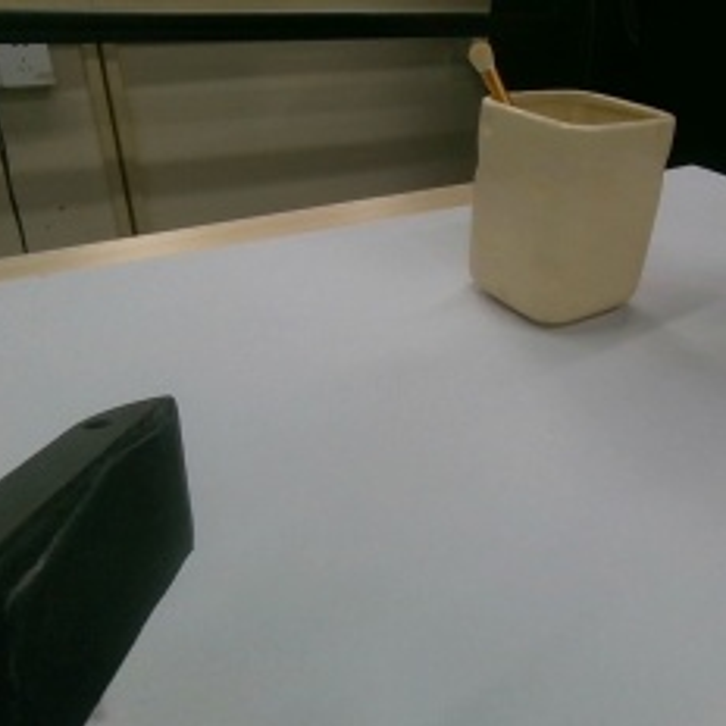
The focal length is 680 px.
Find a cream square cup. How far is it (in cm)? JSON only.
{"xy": [577, 145], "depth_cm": 31.9}
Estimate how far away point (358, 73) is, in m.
1.609
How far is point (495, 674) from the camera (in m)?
0.196
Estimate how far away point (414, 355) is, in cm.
34.6
